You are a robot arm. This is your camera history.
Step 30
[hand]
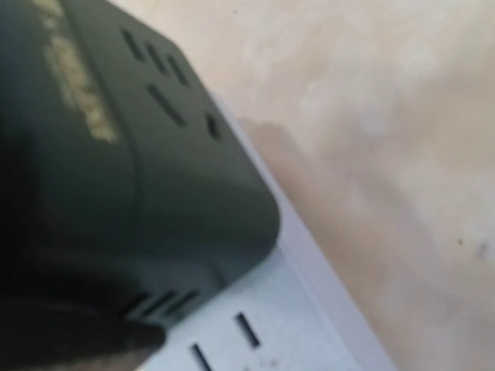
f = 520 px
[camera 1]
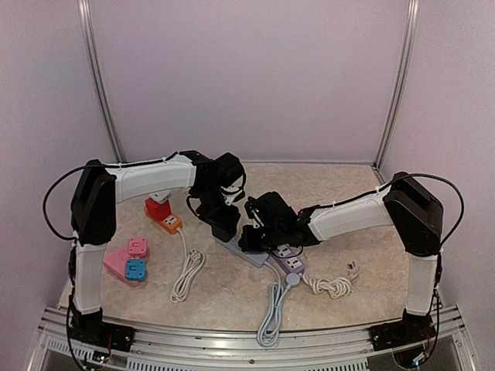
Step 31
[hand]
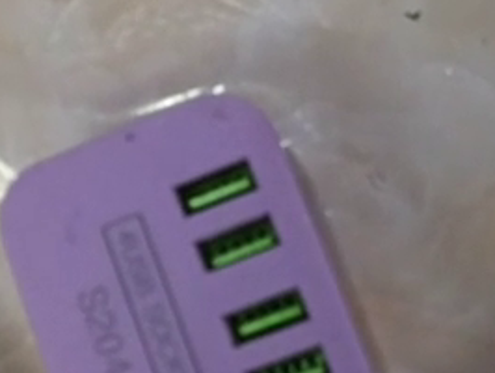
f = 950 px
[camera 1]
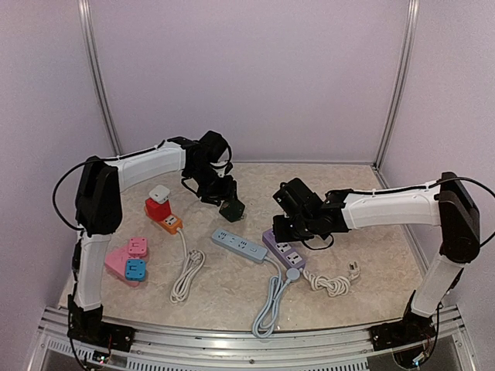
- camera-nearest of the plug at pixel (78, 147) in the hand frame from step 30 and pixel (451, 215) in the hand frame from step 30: plug at pixel (78, 147) in the hand frame from step 30
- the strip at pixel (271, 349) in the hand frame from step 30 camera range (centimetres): 9.7
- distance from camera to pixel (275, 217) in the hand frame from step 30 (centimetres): 9.5
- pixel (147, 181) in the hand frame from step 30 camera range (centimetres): 6.6
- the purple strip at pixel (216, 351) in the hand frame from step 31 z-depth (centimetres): 14.8
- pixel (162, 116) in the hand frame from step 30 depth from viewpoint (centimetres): 8.4
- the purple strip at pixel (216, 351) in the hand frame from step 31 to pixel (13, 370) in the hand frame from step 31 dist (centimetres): 5.4
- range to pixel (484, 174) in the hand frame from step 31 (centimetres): 17.7
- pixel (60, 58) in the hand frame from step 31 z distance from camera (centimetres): 18.6
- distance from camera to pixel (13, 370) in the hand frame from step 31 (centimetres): 18.2
